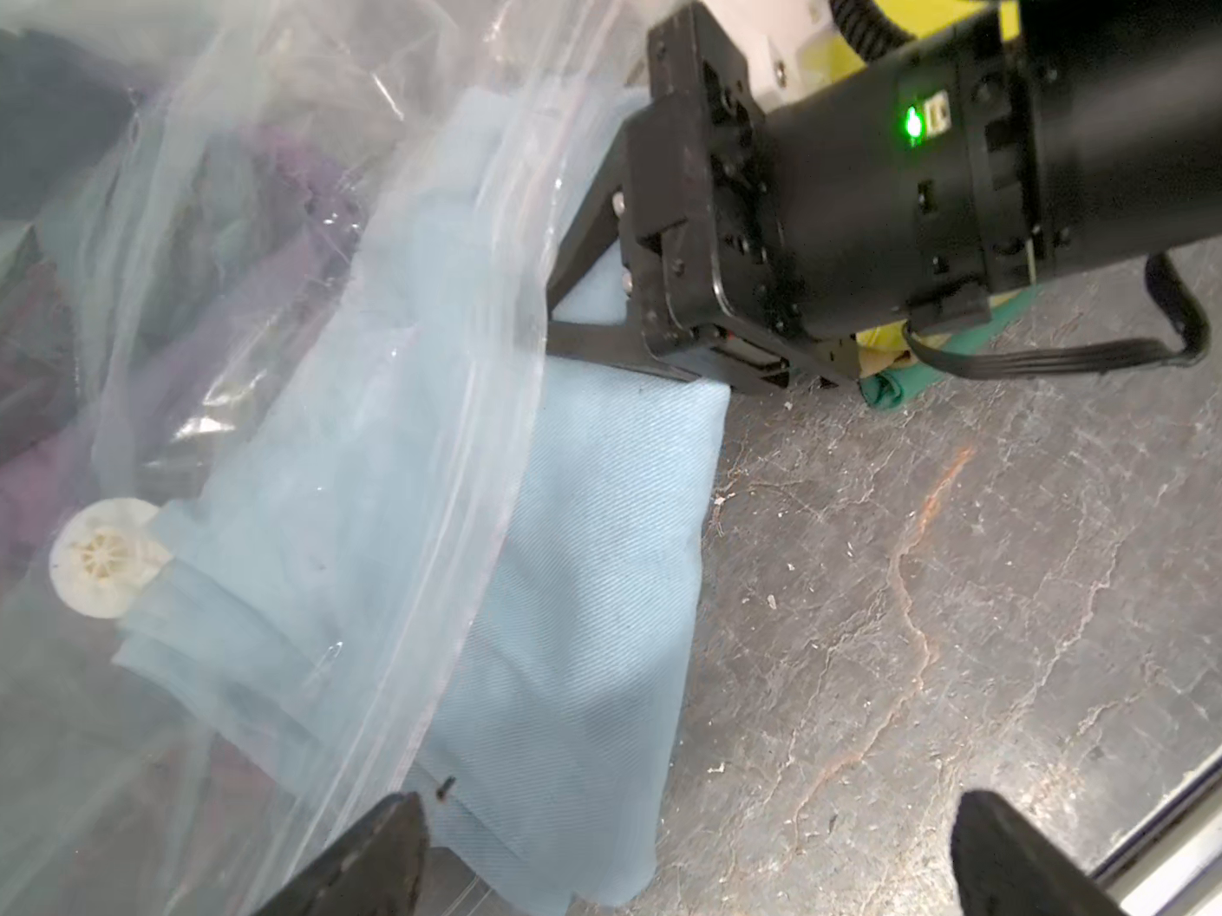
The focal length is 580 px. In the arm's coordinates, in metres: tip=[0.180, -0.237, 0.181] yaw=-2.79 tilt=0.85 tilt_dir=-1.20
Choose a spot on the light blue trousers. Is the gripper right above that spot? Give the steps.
Light blue trousers: at (584, 585)
Where the gripper would land: (683, 783)
Gap right in the picture ≈ -0.030 m
Gap up in the picture ≈ 0.057 m
Picture right, in the arm's axes = (cos(yaw), sin(yaw)) = (cos(-2.79), sin(-2.79)) = (-0.939, -0.344)
Picture up, in the arm's axes = (-sin(yaw), cos(yaw)) = (0.344, -0.939)
Move = gap right × picture right + gap up × picture up = -0.030 × (-0.939, -0.344) + 0.057 × (0.344, -0.939) = (0.048, -0.043) m
New position = tip + move = (0.180, -0.237) + (0.048, -0.043) = (0.228, -0.280) m
Length of the move = √(0.048² + (-0.043)²) = 0.064 m
Lined up (within 0.02 m)? 0.064 ≥ 0.02, so no
